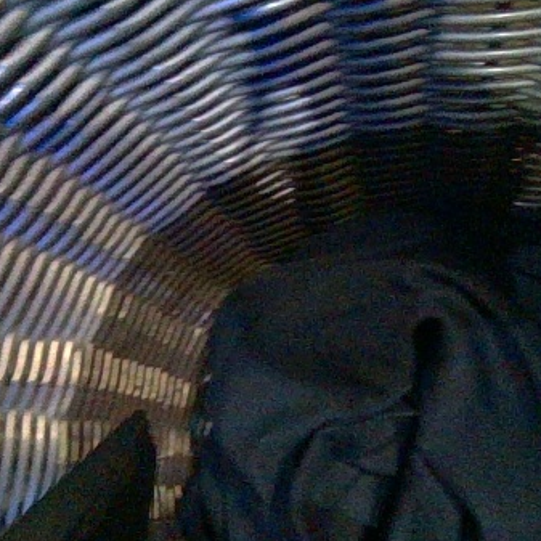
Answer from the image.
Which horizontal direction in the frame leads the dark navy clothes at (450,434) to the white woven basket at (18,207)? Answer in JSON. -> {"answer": "left"}
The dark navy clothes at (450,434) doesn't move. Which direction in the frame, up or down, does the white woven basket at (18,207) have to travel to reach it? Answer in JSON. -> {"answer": "down"}
